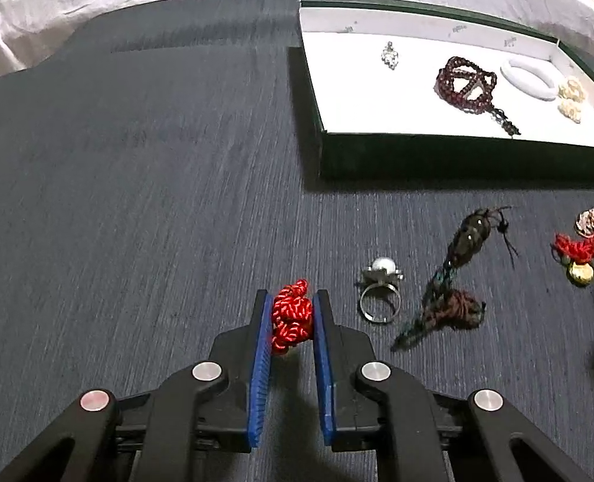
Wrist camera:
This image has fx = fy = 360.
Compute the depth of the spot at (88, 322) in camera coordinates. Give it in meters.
Looks like 0.155 m.

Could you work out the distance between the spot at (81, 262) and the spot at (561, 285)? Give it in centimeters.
Best guess: 27.2 cm.

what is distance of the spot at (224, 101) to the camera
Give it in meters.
Depth: 0.252 m.

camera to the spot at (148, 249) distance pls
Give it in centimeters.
The depth is 18.0 cm.

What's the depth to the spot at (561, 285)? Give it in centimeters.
That's 17.2 cm.

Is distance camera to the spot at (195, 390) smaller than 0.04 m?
no

